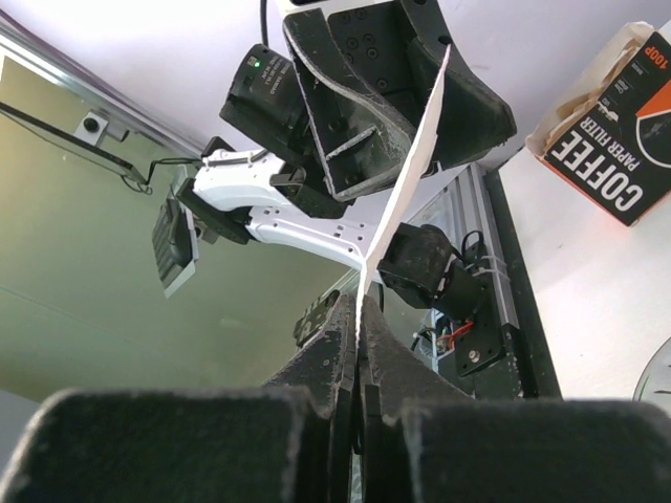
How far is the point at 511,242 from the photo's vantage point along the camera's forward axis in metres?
0.600

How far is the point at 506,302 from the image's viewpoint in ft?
1.763

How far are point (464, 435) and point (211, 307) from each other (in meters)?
1.253

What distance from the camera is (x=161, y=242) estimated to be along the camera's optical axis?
38.07 inches

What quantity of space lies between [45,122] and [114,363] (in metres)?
0.860

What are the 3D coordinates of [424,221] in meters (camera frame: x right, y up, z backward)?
(0.166, 0.056, -0.839)

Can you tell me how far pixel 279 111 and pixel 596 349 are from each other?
13.90 inches

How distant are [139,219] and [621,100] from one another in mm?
978

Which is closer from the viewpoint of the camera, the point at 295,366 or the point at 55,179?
the point at 295,366

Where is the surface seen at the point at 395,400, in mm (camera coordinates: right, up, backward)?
(9, -23, -68)

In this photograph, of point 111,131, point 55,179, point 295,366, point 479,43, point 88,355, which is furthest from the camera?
point 88,355

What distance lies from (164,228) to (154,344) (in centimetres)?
56.8

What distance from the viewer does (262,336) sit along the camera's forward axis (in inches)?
50.01

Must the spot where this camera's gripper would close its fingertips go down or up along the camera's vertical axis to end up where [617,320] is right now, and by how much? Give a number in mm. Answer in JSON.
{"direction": "down", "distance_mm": 47}

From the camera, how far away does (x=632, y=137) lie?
395 mm

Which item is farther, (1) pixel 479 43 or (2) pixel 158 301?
(2) pixel 158 301

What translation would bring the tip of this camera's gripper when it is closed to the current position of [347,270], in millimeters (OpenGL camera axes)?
(22, -28, -907)

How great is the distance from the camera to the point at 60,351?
1.417 meters

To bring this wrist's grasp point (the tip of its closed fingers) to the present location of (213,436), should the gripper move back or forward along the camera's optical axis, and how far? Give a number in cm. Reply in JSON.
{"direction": "back", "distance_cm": 11.7}

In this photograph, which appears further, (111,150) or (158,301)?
(158,301)

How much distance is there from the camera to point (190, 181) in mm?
563

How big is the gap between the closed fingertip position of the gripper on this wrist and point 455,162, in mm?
117

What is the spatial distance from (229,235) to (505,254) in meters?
0.372

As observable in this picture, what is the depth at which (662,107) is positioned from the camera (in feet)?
1.245

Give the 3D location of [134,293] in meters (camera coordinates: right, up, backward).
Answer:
(-0.531, -0.113, -1.230)

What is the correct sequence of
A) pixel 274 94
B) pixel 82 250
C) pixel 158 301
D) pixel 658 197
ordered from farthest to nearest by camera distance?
pixel 158 301
pixel 82 250
pixel 658 197
pixel 274 94

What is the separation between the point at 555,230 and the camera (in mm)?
536
